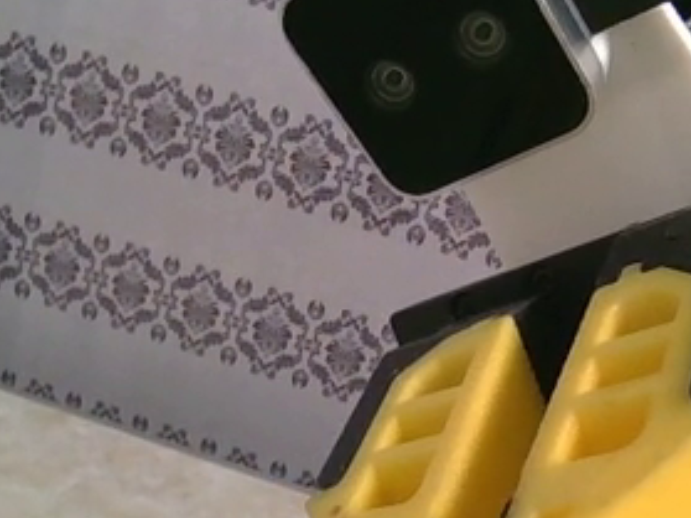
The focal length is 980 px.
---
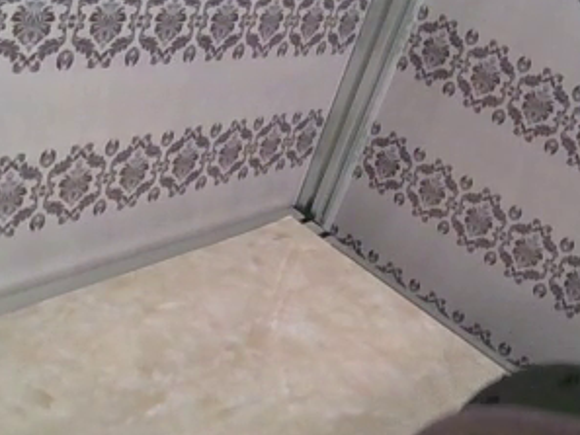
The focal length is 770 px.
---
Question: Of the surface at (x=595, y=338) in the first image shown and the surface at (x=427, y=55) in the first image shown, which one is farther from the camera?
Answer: the surface at (x=427, y=55) in the first image shown

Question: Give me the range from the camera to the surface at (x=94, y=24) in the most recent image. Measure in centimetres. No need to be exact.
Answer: 54 centimetres

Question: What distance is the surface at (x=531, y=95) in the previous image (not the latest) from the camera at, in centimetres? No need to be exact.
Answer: 16 centimetres

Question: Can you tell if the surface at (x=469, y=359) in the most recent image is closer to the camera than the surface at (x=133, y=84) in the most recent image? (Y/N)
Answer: N

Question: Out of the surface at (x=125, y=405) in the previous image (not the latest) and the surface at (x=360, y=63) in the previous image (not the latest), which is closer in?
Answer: the surface at (x=360, y=63) in the previous image (not the latest)

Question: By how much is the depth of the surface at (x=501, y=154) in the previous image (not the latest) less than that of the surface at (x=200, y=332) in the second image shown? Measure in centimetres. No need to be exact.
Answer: 44 centimetres

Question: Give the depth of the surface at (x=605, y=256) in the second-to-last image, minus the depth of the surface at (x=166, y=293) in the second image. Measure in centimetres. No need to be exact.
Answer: -48 centimetres

